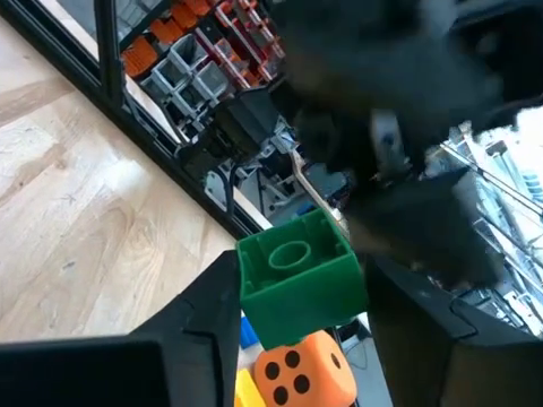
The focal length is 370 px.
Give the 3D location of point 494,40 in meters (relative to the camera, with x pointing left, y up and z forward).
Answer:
(-0.096, 0.070, 0.156)

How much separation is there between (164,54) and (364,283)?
94.91 inches

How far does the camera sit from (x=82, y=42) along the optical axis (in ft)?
1.61

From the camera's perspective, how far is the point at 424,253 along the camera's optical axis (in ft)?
0.38

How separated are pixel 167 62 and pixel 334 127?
7.498 feet

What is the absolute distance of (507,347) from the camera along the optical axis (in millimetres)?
52

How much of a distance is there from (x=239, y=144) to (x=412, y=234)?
0.40 meters

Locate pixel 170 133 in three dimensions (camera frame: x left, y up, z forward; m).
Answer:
(0.155, 0.106, 0.557)

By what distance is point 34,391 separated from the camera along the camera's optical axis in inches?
1.39

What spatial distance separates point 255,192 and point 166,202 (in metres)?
3.36

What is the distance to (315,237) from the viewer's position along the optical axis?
0.11 metres

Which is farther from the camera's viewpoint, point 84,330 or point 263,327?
point 84,330

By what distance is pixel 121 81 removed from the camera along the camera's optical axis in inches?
18.11

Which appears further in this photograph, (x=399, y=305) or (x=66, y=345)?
(x=399, y=305)

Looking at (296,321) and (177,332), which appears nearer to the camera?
(177,332)

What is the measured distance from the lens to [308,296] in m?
0.10

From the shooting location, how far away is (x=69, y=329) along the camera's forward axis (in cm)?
24.2

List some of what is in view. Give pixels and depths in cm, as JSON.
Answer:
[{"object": "plastic block", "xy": [301, 275], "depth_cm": 9.4}]
